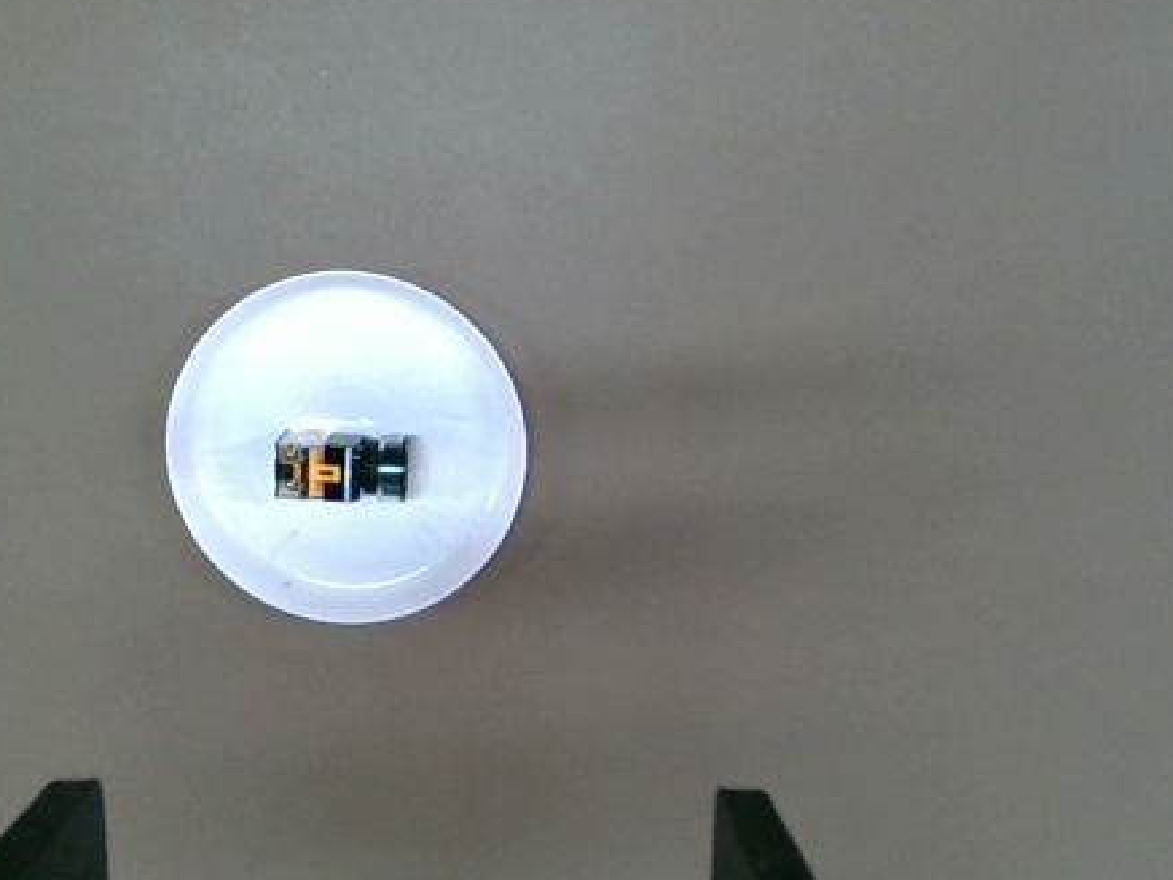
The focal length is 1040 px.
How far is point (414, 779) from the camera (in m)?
0.585
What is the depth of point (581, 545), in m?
0.559
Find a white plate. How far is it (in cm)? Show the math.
Location: (328, 350)
Edges: (167, 448), (524, 448)
Apparent size = 524 - 167 = 357 px
Physical size: about 18.4 cm
Depth = focal length * physical size / apparent size = 1040 * 18.4 / 357 = 53.6 cm
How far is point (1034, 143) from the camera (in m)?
0.518
